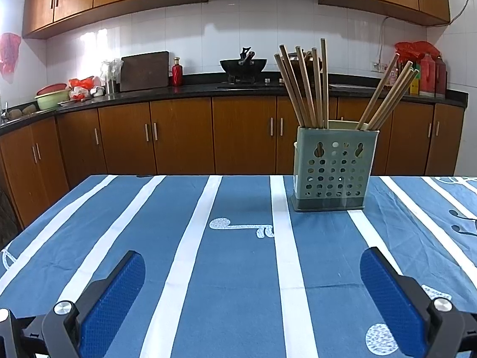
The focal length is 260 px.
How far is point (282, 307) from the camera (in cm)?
24.1
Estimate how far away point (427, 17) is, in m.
1.473
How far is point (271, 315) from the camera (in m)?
0.232
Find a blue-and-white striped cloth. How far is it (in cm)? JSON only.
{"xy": [252, 337], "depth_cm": 20.7}
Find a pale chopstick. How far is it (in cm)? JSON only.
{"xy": [280, 65], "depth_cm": 31.2}
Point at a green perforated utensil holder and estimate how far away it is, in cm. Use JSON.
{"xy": [334, 158], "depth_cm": 38.9}
